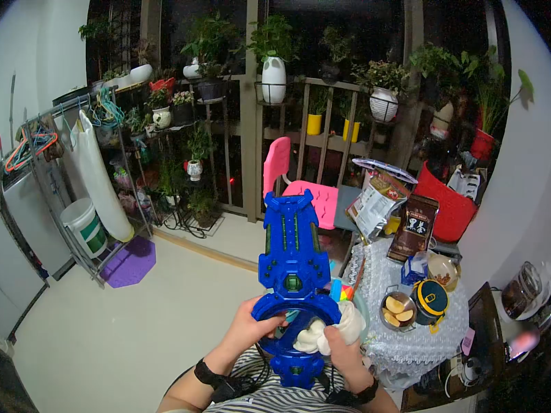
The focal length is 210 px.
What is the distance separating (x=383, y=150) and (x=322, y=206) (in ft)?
1.643

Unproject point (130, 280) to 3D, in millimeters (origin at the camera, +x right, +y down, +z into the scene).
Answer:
(-1029, 532, 1190)

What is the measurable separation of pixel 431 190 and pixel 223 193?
1.430 m

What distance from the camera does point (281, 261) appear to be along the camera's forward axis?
0.285 m

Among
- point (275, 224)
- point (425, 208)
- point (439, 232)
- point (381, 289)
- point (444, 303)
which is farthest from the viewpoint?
point (439, 232)

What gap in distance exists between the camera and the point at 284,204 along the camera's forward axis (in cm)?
27.4

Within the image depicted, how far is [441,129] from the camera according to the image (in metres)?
0.752

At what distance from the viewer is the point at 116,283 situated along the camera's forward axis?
3.740 feet

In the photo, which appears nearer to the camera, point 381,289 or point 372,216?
point 381,289

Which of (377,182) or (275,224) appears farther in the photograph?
(377,182)

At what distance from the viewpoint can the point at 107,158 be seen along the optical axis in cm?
142.0

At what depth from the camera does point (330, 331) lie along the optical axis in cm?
28.2

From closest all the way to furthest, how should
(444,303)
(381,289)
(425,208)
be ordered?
1. (444,303)
2. (381,289)
3. (425,208)

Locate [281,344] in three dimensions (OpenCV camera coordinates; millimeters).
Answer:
(13, 249, 325)

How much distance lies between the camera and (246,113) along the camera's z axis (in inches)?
46.78

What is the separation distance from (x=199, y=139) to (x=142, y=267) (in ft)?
3.335

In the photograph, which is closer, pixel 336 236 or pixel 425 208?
pixel 425 208

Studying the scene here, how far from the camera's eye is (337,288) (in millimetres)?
568

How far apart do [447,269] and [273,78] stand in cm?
119.3

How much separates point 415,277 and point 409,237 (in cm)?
16.6

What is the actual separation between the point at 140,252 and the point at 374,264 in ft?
5.259

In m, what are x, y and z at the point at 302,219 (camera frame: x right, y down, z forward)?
(0.035, 0.016, 0.273)

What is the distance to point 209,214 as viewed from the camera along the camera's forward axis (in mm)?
1506
